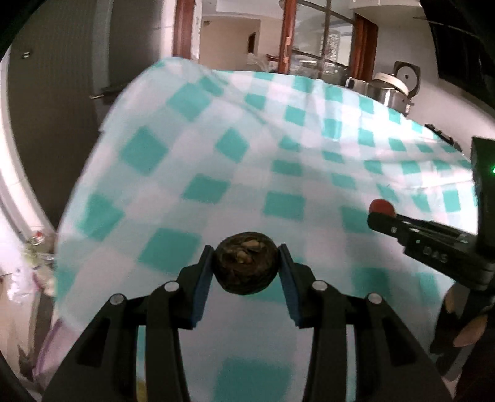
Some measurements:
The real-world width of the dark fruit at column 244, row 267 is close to 3.7 cm.
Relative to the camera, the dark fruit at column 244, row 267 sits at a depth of 10.2 cm.
